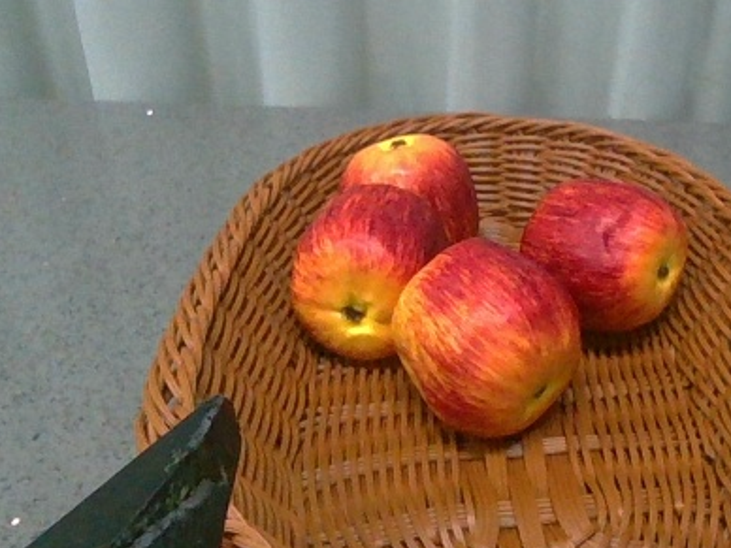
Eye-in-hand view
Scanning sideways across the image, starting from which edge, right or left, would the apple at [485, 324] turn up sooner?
right
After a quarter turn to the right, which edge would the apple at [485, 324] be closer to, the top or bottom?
bottom
